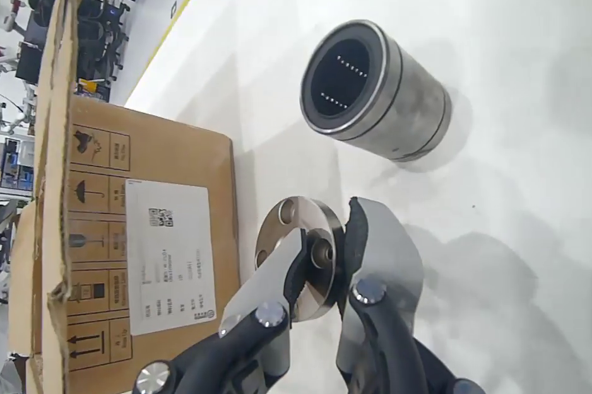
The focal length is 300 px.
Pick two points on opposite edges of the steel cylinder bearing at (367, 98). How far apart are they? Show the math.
Real size ≈ 8.3 cm
Edge pixels: (315, 49), (427, 153)
Apparent size = √((427 - 315)² + (153 - 49)²) = 153 px
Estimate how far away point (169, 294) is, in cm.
24.8
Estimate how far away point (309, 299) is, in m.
0.124
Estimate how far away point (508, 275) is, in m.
0.146
